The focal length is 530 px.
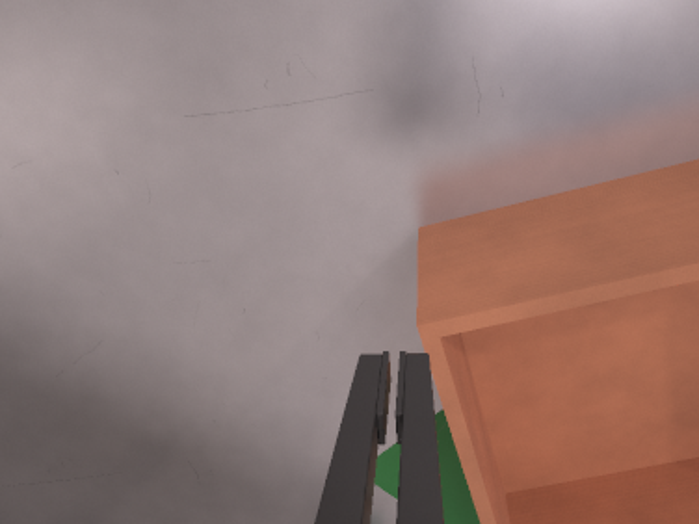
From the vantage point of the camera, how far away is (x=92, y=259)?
0.976ft

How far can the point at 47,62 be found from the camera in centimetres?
25.5

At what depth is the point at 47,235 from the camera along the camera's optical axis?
294mm

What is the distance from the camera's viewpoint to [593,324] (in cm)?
27.4

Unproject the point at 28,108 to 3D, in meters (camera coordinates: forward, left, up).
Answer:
(0.265, 0.138, 0.067)

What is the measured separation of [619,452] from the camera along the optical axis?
0.31m

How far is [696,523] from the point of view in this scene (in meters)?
0.27

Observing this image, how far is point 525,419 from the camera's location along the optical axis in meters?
0.31

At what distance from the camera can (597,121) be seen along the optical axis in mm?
231

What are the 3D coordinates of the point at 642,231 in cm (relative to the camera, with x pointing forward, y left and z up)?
(19.2, -11.4, 1.2)

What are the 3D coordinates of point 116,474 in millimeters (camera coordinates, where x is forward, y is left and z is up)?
(371, 147, -139)

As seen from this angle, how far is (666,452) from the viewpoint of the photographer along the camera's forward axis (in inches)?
12.15
